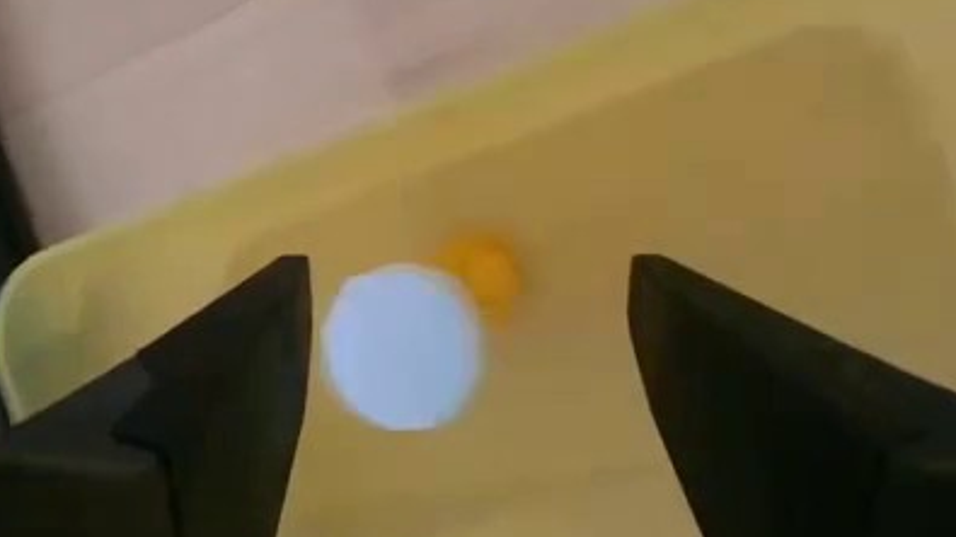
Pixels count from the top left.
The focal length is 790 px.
Which way should the wrist camera pan, left or right, to push the yellow bin at (867,129) out of the image soonest? -> left
If you stood beside the camera facing the same way as the lens, which side is the yellow bin at (867,129) on, left or right? -> right
